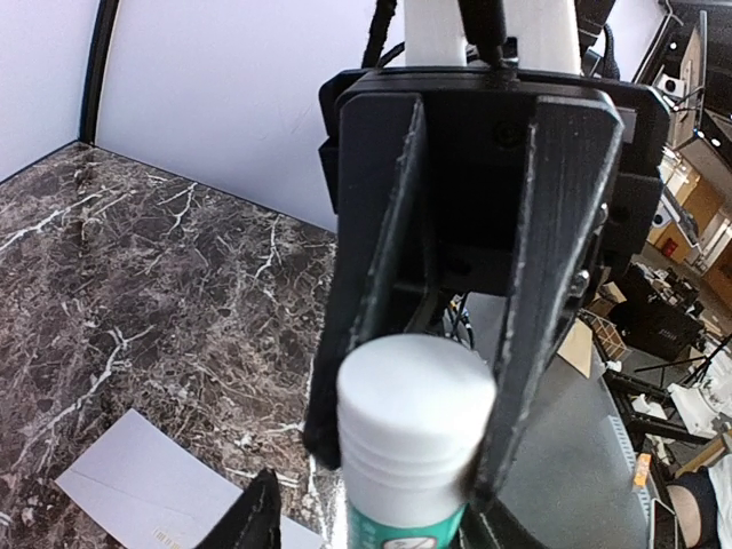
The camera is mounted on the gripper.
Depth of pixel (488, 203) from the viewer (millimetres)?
104 millimetres
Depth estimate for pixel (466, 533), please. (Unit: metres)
0.070 metres
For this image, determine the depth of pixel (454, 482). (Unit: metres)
0.052 metres
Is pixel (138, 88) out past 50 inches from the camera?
no
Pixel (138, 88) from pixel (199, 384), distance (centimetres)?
63.2 centimetres
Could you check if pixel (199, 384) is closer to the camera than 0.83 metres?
yes
